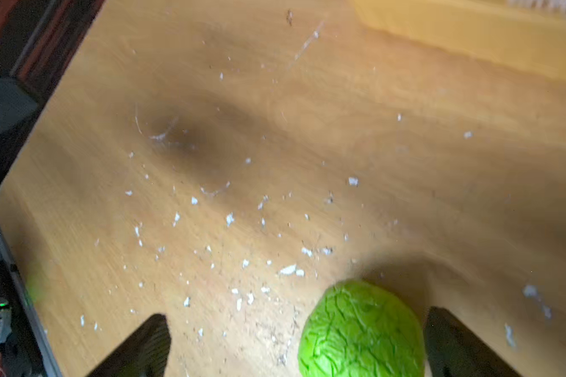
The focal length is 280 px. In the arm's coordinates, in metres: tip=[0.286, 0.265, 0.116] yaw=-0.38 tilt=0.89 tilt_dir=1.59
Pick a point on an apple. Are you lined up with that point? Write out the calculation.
Apple: at (362, 351)
Where the gripper would land if it went straight down: (345, 306)
Gap right in the image ≈ 0.009 m
Gap up in the image ≈ -0.017 m
Image right, in the arm's axes = (cos(yaw), sin(yaw)) = (cos(-0.38), sin(-0.38)) = (0.929, -0.371)
Image up, in the arm's axes = (-sin(yaw), cos(yaw)) = (0.371, 0.929)
Move = gap right × image right + gap up × image up = 0.009 × (0.929, -0.371) + (-0.017) × (0.371, 0.929) = (0.002, -0.019) m
New position = tip + move = (0.286, 0.265) + (0.002, -0.019) = (0.288, 0.246) m
Distance to move = √(0.002² + (-0.019)²) = 0.019 m
Lined up (within 0.02 m)? 0.019 < 0.02, so yes
